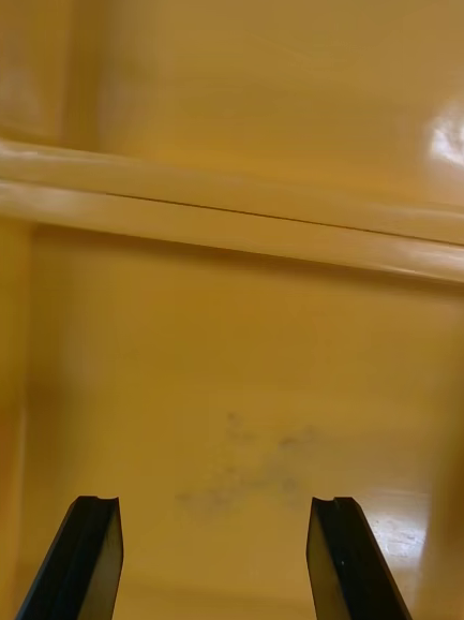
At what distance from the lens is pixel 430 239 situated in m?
0.18

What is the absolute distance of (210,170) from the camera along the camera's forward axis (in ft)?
0.75

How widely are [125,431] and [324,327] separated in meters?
0.14

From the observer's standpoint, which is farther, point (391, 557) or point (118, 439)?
point (391, 557)

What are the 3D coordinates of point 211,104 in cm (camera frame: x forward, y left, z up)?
(22.2, 1.1, 10.9)

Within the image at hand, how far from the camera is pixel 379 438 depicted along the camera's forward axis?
264 millimetres

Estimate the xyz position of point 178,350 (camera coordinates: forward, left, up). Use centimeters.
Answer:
(24.9, 3.2, -2.4)

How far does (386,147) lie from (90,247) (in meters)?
0.17

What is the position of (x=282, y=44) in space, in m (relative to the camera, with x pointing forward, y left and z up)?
(0.217, -0.026, 0.138)

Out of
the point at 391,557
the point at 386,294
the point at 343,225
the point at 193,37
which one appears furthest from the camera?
the point at 391,557

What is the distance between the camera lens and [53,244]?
235 millimetres

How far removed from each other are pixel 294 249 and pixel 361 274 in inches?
3.28

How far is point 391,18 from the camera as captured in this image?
216 mm

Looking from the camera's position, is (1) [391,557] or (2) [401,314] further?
(1) [391,557]

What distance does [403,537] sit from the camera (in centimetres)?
27.9

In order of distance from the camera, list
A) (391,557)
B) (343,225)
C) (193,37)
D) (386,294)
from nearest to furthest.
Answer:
(343,225) < (193,37) < (386,294) < (391,557)

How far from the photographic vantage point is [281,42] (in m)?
0.22

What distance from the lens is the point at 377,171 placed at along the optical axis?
0.23 meters

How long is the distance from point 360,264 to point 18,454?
23.1cm

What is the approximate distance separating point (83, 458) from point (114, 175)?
180mm

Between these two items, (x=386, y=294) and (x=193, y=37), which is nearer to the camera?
(x=193, y=37)

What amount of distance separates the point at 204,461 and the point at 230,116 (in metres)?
0.20

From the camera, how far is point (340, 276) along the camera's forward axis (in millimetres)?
243
